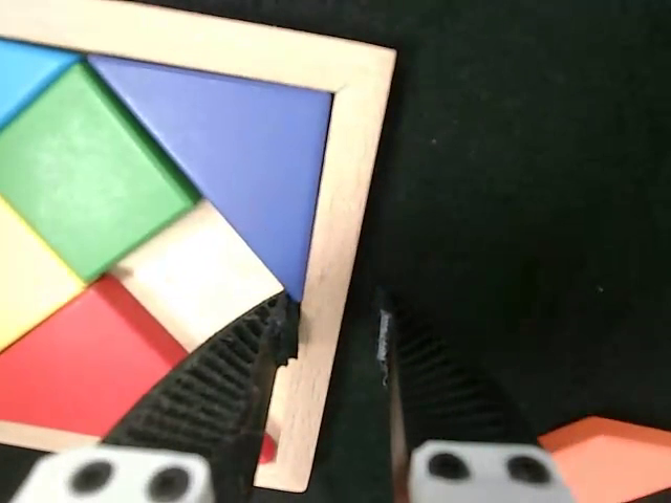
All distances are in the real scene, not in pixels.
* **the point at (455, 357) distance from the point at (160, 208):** 7.4 centimeters
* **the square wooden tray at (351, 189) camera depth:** 10.6 centimeters
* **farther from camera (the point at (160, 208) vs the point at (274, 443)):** The point at (274, 443)
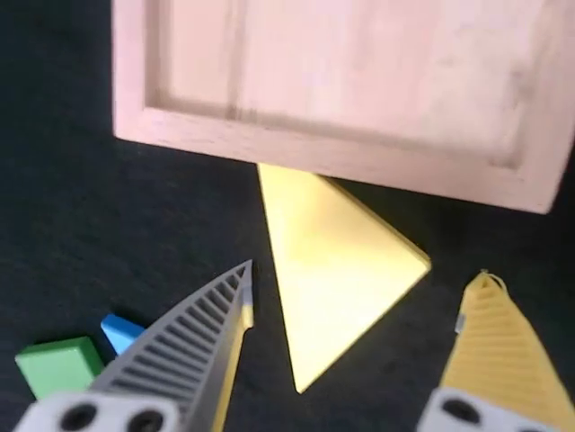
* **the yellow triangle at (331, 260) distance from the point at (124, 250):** 8.1 centimeters
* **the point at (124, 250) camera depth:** 15.8 centimeters
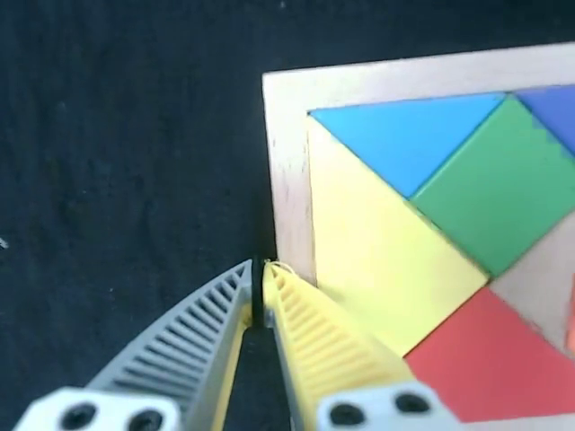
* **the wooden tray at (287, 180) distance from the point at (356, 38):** 4.1 centimeters
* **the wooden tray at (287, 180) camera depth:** 11.4 centimeters
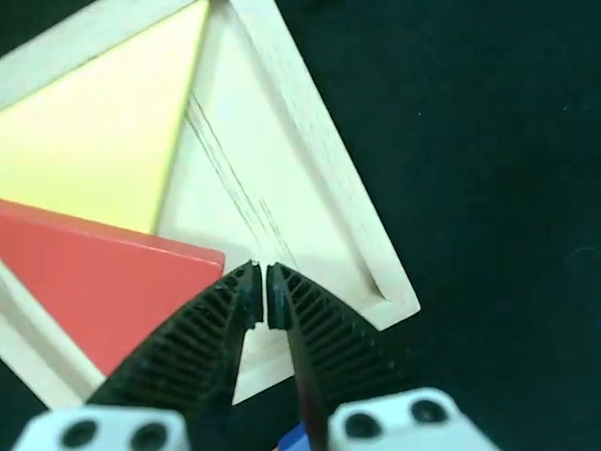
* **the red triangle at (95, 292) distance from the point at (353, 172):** 8.6 centimeters
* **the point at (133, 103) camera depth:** 11.6 centimeters
